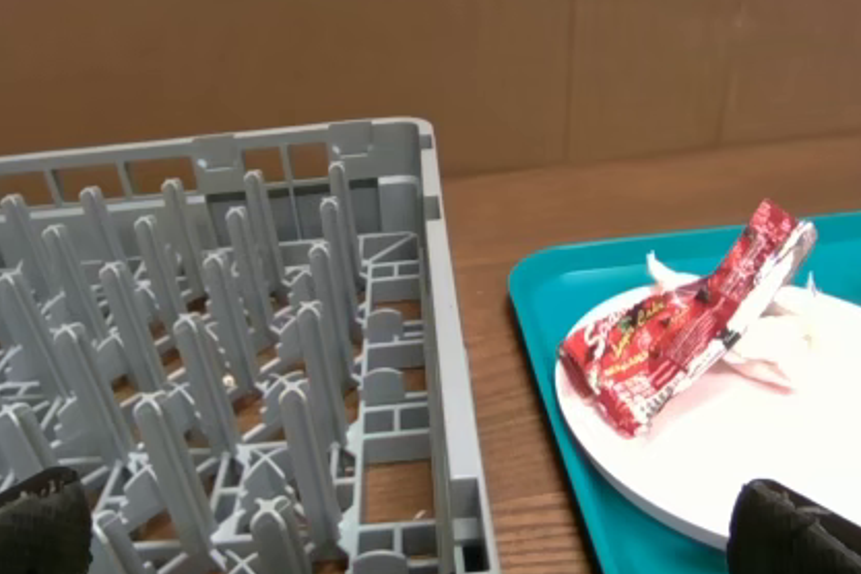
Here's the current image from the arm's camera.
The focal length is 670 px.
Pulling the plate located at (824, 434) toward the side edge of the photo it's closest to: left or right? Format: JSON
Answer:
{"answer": "right"}
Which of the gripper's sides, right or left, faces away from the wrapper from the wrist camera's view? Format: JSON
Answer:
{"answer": "left"}
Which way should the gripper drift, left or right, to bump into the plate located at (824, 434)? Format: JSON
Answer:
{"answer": "right"}
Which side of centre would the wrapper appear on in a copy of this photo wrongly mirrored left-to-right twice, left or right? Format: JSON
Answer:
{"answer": "right"}
